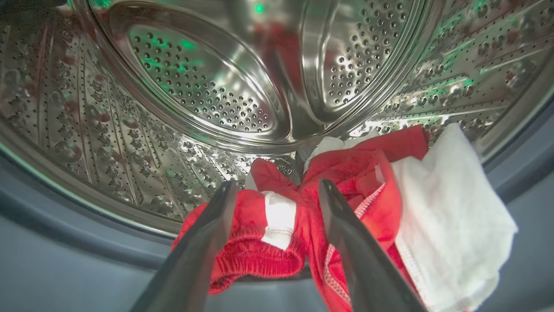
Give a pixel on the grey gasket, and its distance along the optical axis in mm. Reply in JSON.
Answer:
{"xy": [65, 242], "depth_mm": 130}

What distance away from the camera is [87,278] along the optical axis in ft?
0.418

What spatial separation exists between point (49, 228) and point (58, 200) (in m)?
0.025

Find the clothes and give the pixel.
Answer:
(368,173)

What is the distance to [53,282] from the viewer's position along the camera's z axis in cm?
11.3

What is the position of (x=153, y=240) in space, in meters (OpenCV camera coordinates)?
(-0.103, 0.075, 0.170)

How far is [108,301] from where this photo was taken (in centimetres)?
12.7

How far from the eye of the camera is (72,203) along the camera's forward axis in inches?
5.93

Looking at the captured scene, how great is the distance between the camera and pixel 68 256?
0.127 metres

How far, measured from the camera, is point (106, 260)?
0.143 metres

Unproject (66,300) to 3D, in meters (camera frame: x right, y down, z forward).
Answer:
(-0.125, 0.089, 0.113)

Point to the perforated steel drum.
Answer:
(207, 86)

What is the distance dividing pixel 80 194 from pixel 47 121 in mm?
90

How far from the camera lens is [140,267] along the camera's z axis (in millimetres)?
156

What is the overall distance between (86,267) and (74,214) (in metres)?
0.041

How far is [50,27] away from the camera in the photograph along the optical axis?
0.645 ft
